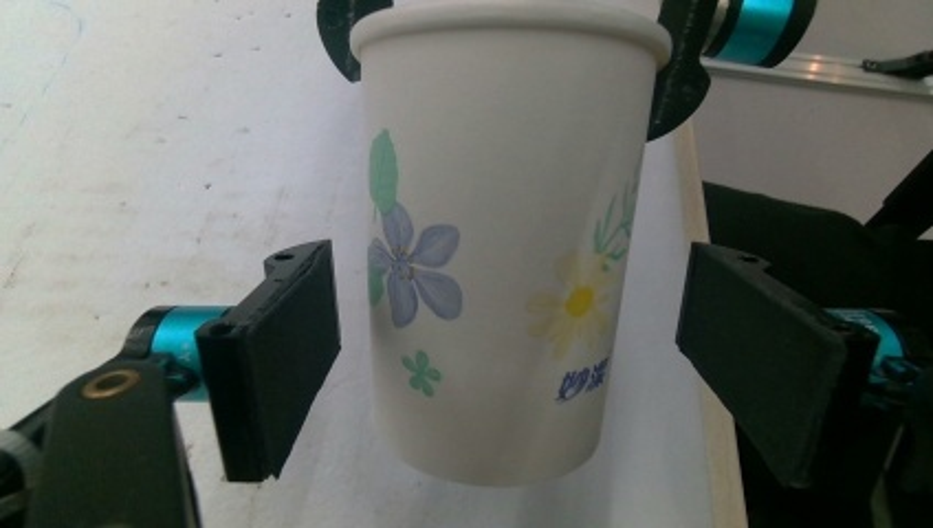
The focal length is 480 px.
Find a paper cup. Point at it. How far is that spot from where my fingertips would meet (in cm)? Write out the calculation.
Where the fingertips would meet: pixel (507, 295), depth ~ 11.4 cm
Paper cup: pixel (507, 82), depth ~ 6.2 cm
Forward = object depth - fingertip depth = 6.2 - 11.4 = -5.2 cm
Right of the fingertips ~ -0.4 cm
Down from the fingertips ~ -3.1 cm
Straight-line distance = sqrt(forward**2 + right**2 + down**2) = sqrt((-5.2)**2 + (-0.4)**2 + (-3.1)**2) = 6.1 cm
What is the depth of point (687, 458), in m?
0.152
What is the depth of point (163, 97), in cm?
22.7
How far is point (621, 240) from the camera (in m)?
0.076
